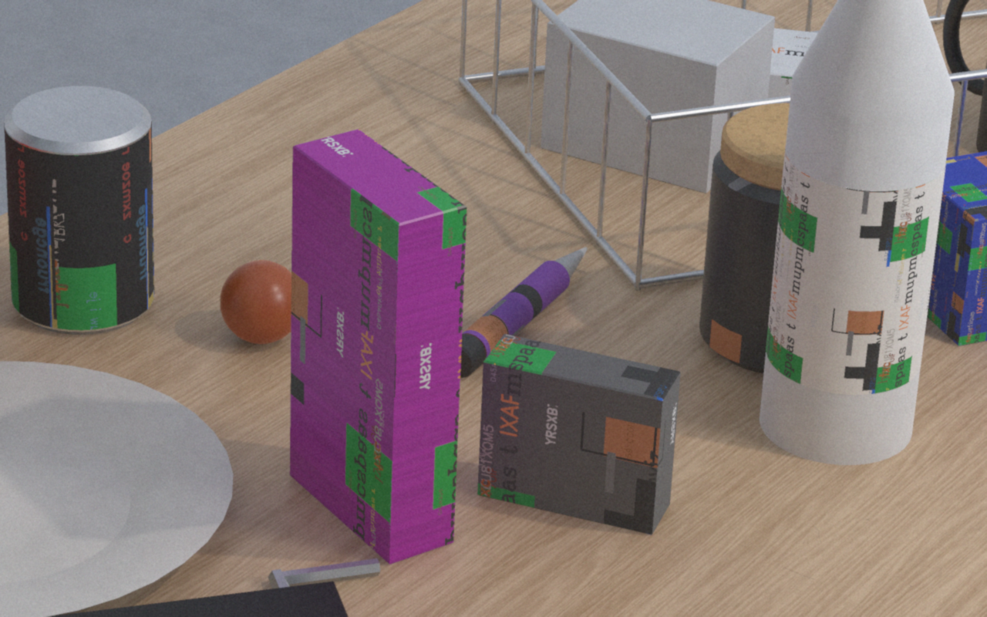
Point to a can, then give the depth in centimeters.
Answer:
(80, 209), 154.3 centimeters

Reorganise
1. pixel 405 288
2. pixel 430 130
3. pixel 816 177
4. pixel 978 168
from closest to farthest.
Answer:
1. pixel 405 288
2. pixel 816 177
3. pixel 978 168
4. pixel 430 130

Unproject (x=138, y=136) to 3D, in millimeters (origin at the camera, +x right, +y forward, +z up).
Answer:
(-178, 1546, 86)

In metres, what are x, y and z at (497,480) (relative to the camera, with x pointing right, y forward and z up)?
(0.002, 1.456, -0.081)

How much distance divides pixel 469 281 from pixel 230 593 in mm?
318

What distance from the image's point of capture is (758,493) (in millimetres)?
1476

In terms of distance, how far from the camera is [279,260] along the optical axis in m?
1.661

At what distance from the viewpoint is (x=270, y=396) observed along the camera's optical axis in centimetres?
153.7

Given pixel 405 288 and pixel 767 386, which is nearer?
pixel 405 288

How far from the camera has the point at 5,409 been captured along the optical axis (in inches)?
59.01

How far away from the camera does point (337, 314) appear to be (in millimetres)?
1391

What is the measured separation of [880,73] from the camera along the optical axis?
4.622 ft

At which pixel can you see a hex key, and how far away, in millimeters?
(325, 573), 1393 millimeters

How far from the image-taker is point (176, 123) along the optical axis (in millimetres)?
3922

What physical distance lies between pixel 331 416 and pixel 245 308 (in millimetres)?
153

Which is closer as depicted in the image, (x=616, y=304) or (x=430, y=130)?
(x=616, y=304)

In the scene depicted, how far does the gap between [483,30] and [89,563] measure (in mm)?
641

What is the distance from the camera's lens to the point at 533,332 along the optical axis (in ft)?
5.263

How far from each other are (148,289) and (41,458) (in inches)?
6.03
